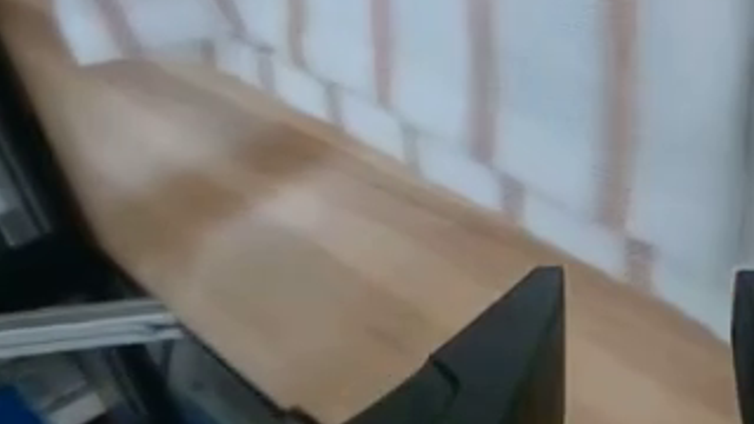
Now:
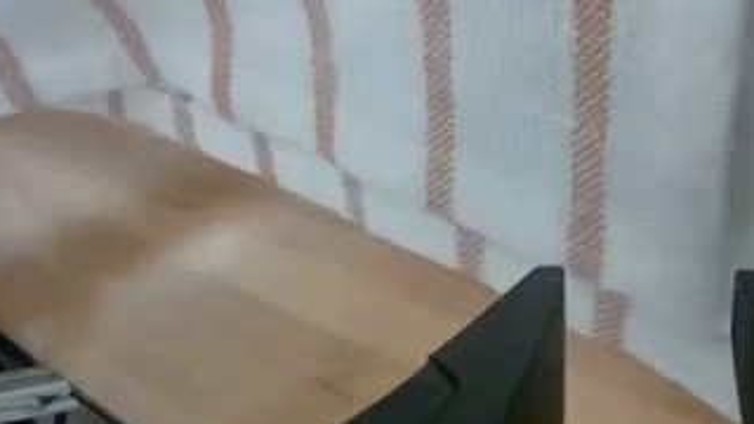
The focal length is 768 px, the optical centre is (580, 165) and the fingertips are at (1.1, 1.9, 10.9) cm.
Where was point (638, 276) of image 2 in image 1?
[662, 227]
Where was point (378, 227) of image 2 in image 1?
[431, 171]
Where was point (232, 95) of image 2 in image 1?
[304, 44]
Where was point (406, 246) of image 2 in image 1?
[455, 189]
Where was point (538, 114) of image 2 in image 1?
[571, 67]
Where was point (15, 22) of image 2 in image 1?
out of view
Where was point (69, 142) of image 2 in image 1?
[174, 94]
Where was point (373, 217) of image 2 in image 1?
[427, 163]
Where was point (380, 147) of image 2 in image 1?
[431, 97]
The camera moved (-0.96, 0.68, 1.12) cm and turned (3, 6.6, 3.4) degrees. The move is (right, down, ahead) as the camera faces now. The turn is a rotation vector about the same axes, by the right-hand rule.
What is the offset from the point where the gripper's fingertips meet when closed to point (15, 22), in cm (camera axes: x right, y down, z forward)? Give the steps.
In image 1: out of view, so can't triangulate
Depth ≈ 19.1 cm
Right of the camera ≈ -14.3 cm
Down from the camera ≈ -3.6 cm
From the fingertips = (right, down, depth) - fingertips = (-14.3, -3.6, 19.1) - (1.1, 1.9, 10.9) = (-15.4, -5.5, 8.2) cm
Between the fingers? no
